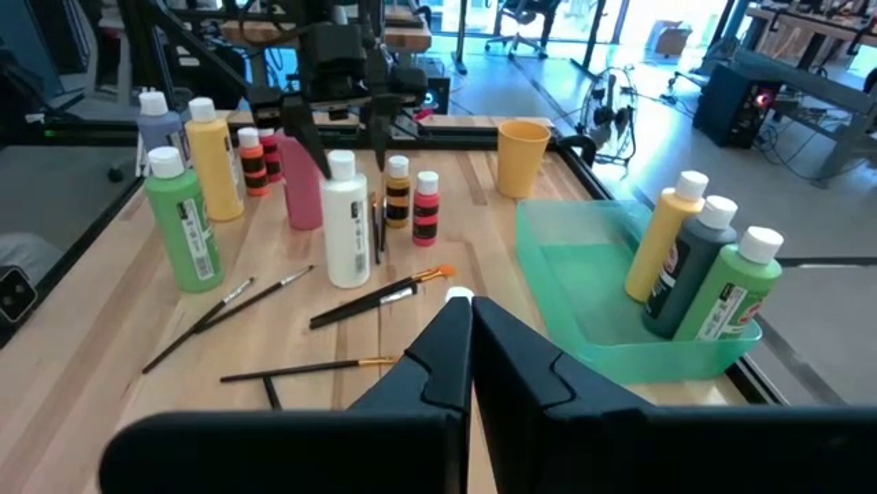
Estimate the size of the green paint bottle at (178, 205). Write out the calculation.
Real span ≈ 16.4 cm
Edges: (159, 147), (207, 290)
Span in the image = √((207 - 159)² + (290 - 147)²) = 151 px
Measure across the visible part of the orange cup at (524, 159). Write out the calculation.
Real span ≈ 6.3 cm
Edges: (499, 158), (540, 161)
Span in the image = √((540 - 499)² + (161 - 158)²) = 41 px
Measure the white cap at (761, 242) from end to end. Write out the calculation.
Real span ≈ 2.9 cm
Edges: (751, 260), (768, 230)
Span in the image = √((768 - 751)² + (260 - 230)²) = 34 px
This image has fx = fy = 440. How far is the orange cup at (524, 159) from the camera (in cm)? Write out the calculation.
Distance = focal length · real span / span in the image = 440 · 6.3 / 41 = 67.6 cm
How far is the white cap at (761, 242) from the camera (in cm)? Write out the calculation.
Distance = focal length · real span / span in the image = 440 · 2.9 / 34 = 37.5 cm
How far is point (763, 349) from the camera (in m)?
1.618
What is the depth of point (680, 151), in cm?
304.3
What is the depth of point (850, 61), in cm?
326.4
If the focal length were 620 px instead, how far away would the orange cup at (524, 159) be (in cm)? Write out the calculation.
Distance = focal length · real span / span in the image = 620 · 6.3 / 41 = 95.3 cm
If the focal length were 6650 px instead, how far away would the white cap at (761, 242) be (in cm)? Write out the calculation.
Distance = focal length · real span / span in the image = 6650 · 2.9 / 34 = 567.2 cm
